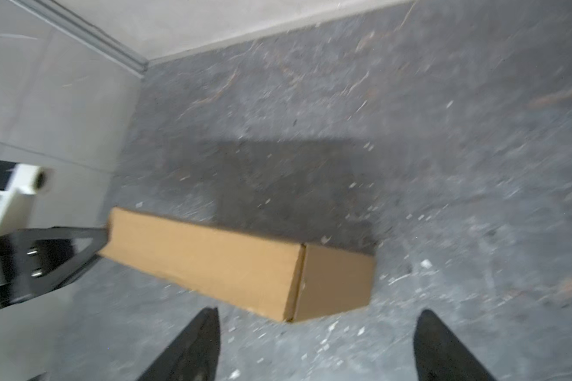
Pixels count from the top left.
Work out how far the cardboard is from the camera's viewpoint. Measure in centimeters. A rough figure will do. Tell me briefly. Answer: 21 cm from the camera.
How long is the cardboard, as best you can tell (centimeters)? A rough figure will do. Tell me briefly. Answer: My estimate is 30 cm.
